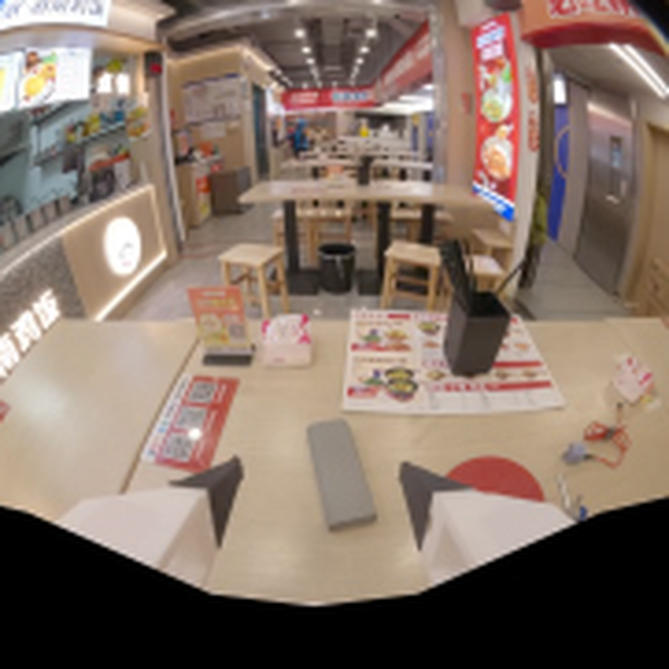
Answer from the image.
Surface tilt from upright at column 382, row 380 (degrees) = 89
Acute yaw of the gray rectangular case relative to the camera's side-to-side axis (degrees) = 78
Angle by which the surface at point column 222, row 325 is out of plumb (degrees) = 0
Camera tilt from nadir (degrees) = 54
